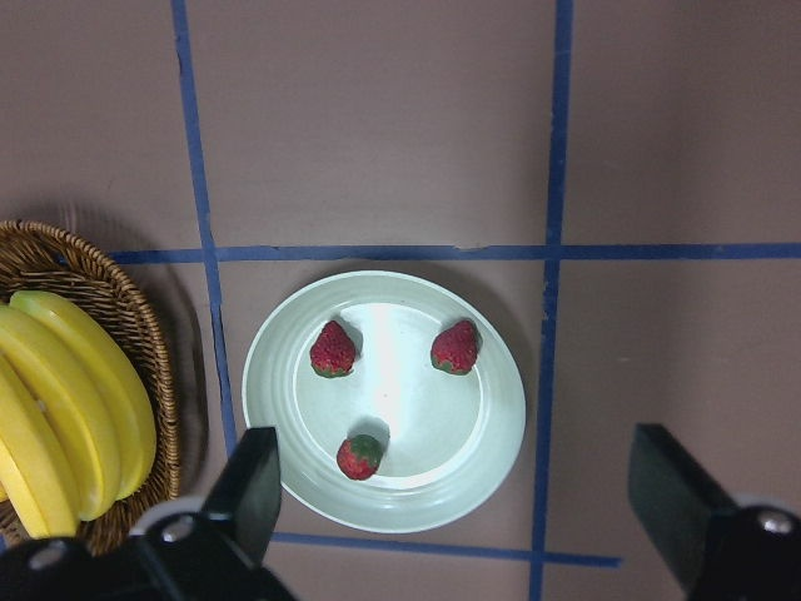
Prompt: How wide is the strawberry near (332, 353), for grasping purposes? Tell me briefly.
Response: Approximately 2.8 cm.

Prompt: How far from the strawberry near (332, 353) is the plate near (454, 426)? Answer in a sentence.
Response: It's about 10.2 cm.

